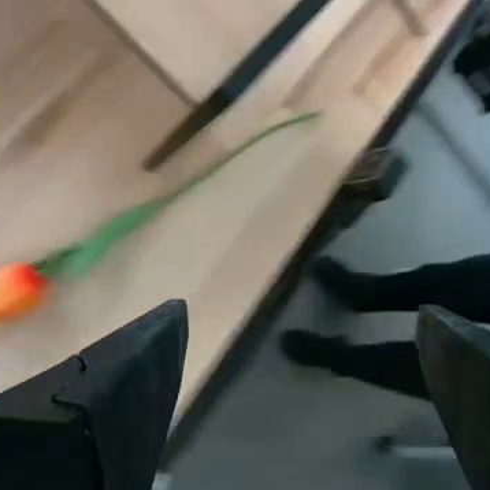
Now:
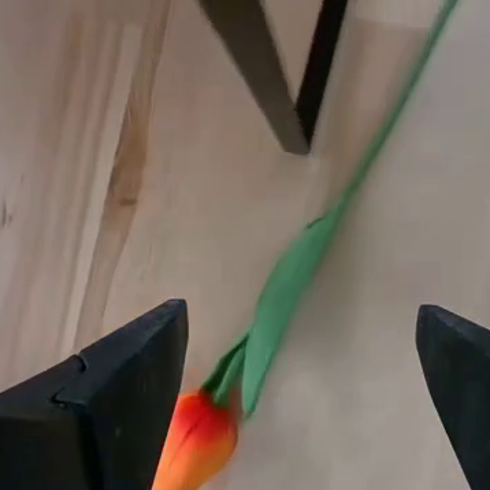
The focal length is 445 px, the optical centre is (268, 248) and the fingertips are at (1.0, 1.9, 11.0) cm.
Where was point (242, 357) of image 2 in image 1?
[70, 255]
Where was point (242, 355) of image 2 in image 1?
[71, 254]
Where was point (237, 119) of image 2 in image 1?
[124, 135]
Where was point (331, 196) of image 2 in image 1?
[155, 198]
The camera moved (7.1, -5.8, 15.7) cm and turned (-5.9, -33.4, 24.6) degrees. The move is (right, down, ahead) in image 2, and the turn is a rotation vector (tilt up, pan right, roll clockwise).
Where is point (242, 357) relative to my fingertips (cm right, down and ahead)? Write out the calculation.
Match in image 1: (70, 255)
Lens distortion: small
With the camera's turn undone = (70, 255) rotated by (5.9, 33.4, -24.6) degrees = (344, 232)
Shift in y = 232 - 357 = -125 px
Pixels from centre = 232 - 248 = -16 px
Depth = (focal length × move down - pixels from centre × move ahead) / shift = (445 × (-5.8) - (-16) × 15.7) / (-125) = (-2581 - (-251.2)) / (-125) = -2329.8 / (-125) = 18.6 cm
Right of the camera = (x - centre x) × depth / focal length = (242 - 268) × 18.6 / 445 = -1.1 cm
Down from the camera = (y - centre y) × depth / focal length = (357 - 248) × 18.6 / 445 = 4.6 cm
From the fingertips = (right, down, depth) - fingertips = (-1.1, 4.6, 18.6) - (1.0, 1.9, 11.0) = (-2.1, 2.7, 7.6) cm
If I closed now, would that point be between the fingertips? no
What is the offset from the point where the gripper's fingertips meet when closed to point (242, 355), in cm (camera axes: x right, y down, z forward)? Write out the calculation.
Match in image 1: (71, 254)
Lens distortion: small
With the camera's turn undone = (71, 254) rotated by (5.9, 33.4, -24.6) degrees = (344, 231)
Shift in y = 231 - 355 = -124 px
Pixels from centre = 231 - 248 = -17 px
Depth = (focal length × move down - pixels from centre × move ahead) / shift = (445 × (-5.8) - (-17) × 15.7) / (-124) = (-2581 - (-266.9)) / (-124) = -2314.1 / (-124) = 18.7 cm
Right of the camera = (x - centre x) × depth / focal length = (242 - 268) × 18.7 / 445 = -1.1 cm
Down from the camera = (y - centre y) × depth / focal length = (355 - 248) × 18.7 / 445 = 4.5 cm
From the fingertips = (right, down, depth) - fingertips = (-1.1, 4.5, 18.7) - (1.0, 1.9, 11.0) = (-2.1, 2.6, 7.7) cm
If I closed now, would that point be between the fingertips? no
